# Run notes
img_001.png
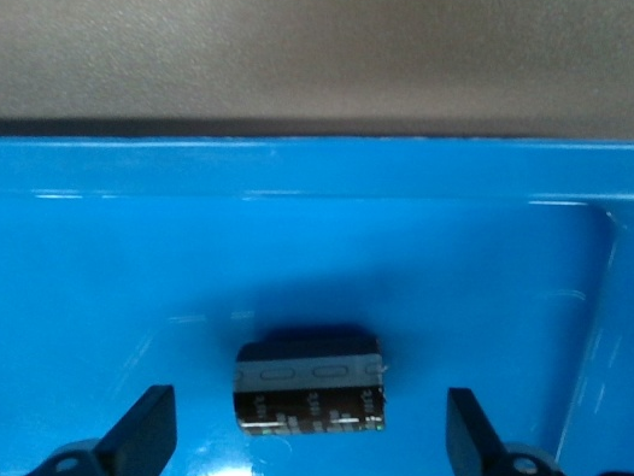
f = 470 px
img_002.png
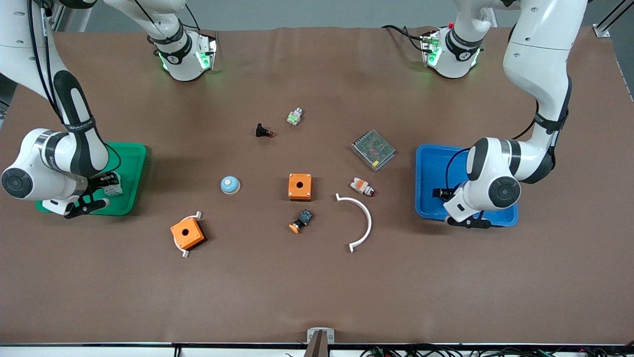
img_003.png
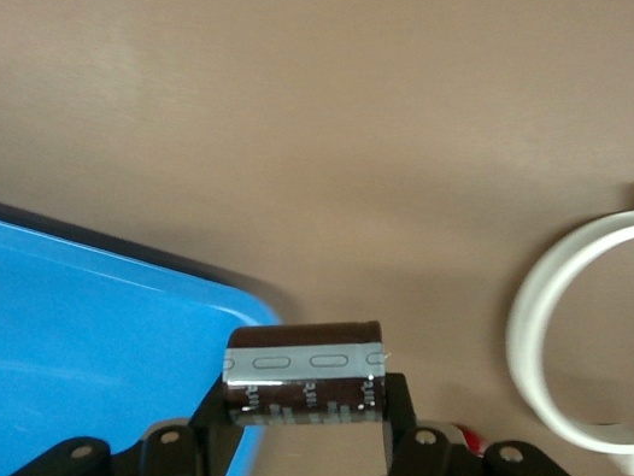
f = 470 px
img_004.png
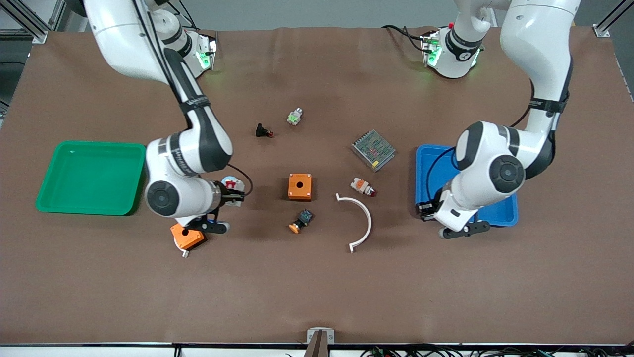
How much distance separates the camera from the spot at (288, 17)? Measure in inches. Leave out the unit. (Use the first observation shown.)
5.0
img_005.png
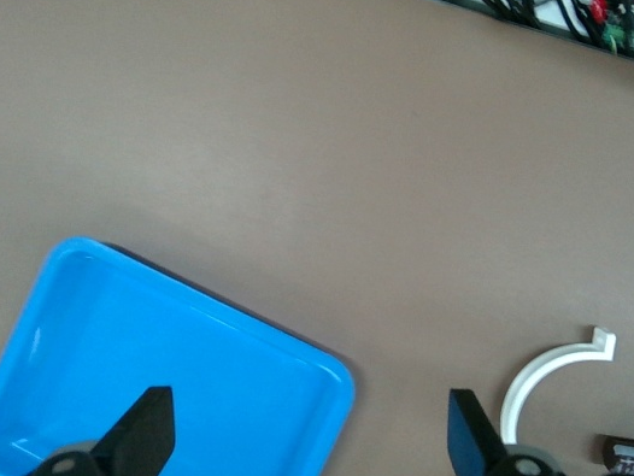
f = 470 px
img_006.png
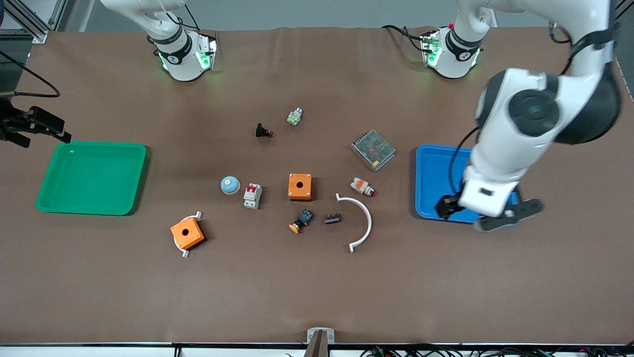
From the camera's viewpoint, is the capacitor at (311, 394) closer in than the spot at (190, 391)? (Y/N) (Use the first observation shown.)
Y.
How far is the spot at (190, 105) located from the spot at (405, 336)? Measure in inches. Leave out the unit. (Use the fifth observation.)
12.9
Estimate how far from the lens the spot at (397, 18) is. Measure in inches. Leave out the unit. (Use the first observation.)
4.9
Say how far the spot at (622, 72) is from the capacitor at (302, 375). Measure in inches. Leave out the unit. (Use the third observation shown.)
10.7
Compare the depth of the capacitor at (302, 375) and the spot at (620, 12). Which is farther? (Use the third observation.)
spot at (620, 12)
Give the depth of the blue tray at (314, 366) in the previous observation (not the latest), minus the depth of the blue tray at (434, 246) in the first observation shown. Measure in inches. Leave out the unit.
12.8
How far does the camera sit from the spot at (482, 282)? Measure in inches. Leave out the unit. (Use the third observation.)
11.7
